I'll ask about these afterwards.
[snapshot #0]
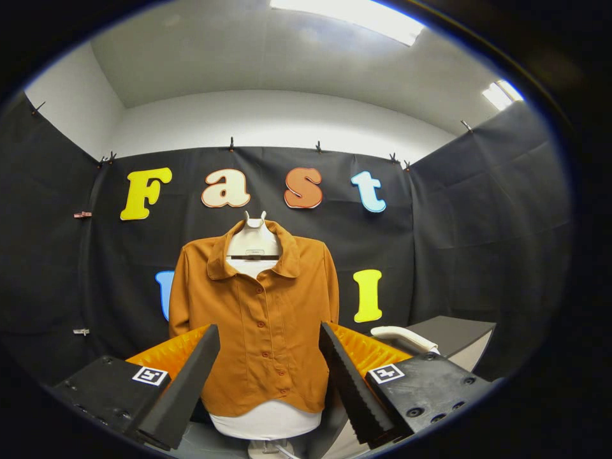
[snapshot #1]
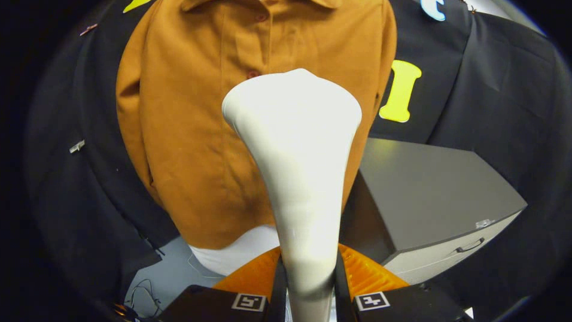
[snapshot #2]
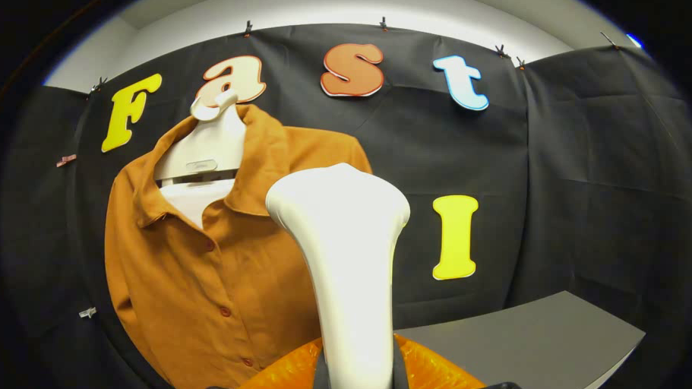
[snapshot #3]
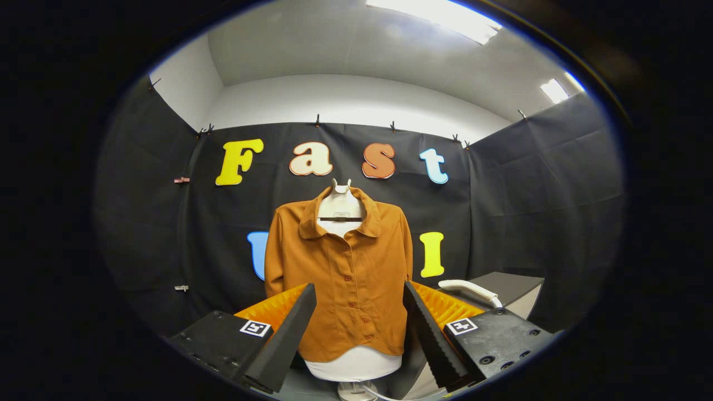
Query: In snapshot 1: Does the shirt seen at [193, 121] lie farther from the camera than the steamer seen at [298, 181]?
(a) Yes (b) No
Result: a
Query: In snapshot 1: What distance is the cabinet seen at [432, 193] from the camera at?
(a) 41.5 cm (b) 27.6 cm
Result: b
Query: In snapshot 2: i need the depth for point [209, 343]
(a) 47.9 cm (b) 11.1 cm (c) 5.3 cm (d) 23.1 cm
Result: d
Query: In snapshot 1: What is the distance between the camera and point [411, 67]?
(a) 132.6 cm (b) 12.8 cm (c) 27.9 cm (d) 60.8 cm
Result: d
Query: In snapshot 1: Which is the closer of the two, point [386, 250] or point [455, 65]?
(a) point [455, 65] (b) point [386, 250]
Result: b
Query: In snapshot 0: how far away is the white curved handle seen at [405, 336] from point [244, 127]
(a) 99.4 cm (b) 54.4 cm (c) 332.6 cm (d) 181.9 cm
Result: d
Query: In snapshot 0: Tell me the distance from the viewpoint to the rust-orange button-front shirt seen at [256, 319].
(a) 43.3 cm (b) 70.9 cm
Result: a
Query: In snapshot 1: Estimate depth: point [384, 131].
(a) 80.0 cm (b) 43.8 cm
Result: a
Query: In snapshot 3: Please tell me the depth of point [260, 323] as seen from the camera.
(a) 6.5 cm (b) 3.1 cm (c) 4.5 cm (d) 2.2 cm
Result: a
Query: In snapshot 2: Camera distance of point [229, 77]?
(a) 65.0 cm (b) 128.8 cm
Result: a
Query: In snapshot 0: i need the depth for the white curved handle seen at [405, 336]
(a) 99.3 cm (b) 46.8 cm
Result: b
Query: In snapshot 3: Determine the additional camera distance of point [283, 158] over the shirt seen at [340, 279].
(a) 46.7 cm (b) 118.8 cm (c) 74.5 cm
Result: a
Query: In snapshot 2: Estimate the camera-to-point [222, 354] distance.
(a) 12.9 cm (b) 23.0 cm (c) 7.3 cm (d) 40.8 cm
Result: b
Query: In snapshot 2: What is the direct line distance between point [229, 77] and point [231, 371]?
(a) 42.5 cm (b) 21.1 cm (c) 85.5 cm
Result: c
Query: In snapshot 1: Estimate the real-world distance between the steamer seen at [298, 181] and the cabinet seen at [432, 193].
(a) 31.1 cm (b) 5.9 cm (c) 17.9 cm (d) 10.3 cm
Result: a
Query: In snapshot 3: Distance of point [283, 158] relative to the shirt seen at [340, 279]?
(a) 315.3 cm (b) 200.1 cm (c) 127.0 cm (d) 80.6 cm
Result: d
